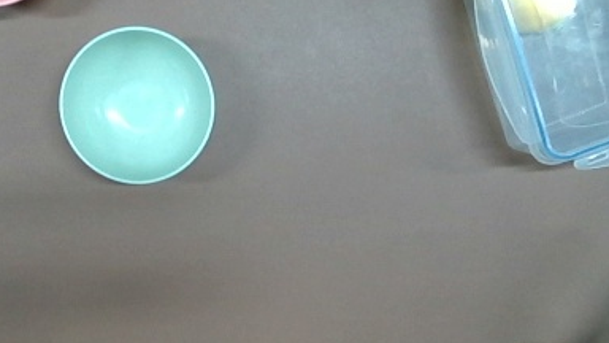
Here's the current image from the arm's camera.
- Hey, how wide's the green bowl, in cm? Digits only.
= 14.0
